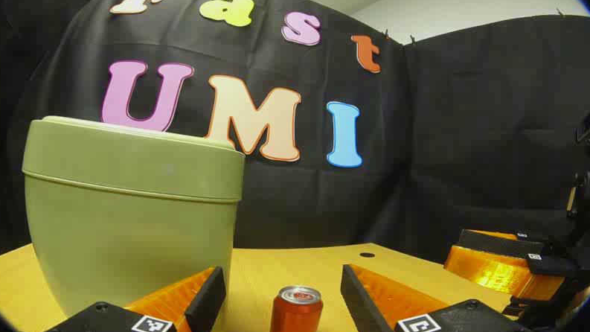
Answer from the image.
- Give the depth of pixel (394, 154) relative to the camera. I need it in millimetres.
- 996 mm
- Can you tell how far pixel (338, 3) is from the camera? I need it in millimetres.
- 1630 mm
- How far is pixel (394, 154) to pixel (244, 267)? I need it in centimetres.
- 80.8 cm
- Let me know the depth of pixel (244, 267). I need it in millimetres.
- 547 mm
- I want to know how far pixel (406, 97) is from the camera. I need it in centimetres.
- 105.2 cm
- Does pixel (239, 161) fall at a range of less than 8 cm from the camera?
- nope
